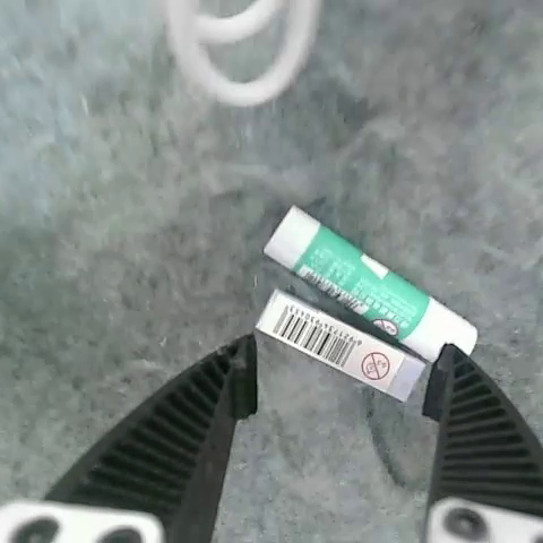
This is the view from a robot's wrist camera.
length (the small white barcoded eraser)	2 in
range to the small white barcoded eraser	7 in
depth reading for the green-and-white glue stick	7 in
